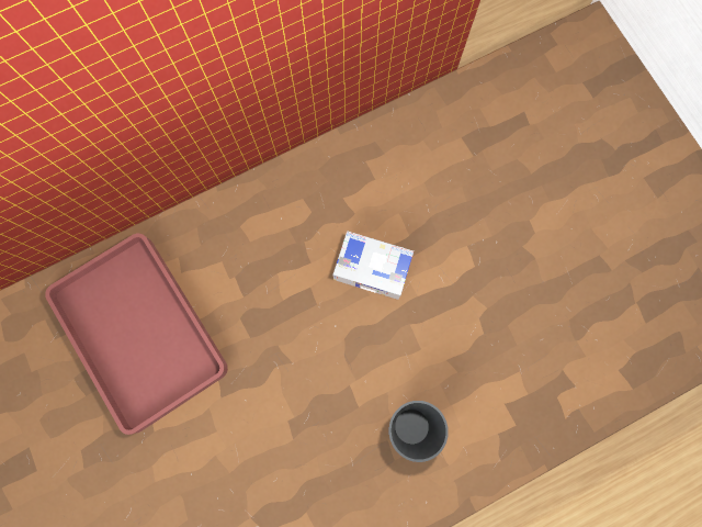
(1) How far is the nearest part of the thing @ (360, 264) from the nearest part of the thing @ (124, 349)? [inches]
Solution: around 7.9 inches
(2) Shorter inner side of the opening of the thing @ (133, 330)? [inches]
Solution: around 6.1 inches
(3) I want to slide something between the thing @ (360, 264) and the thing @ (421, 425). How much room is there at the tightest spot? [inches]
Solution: around 5.9 inches
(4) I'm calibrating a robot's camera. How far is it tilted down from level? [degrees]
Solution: around 78 deg
